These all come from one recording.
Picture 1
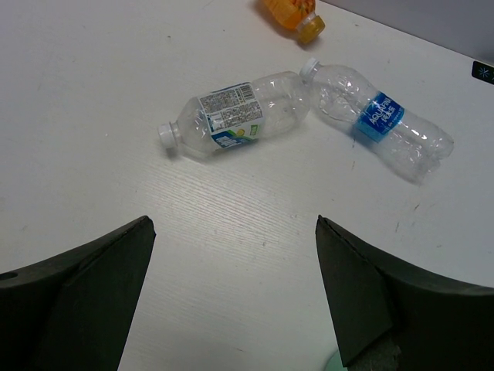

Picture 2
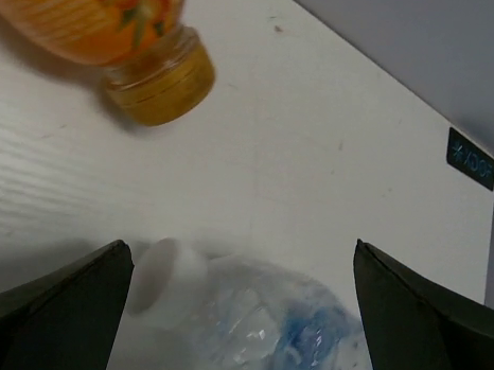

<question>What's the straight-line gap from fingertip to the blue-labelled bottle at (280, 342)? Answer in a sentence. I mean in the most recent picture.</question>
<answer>The gap is 4.0 cm.</answer>
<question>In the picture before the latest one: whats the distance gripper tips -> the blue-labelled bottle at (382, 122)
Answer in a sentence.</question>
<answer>The blue-labelled bottle at (382, 122) is 32.2 cm away.</answer>
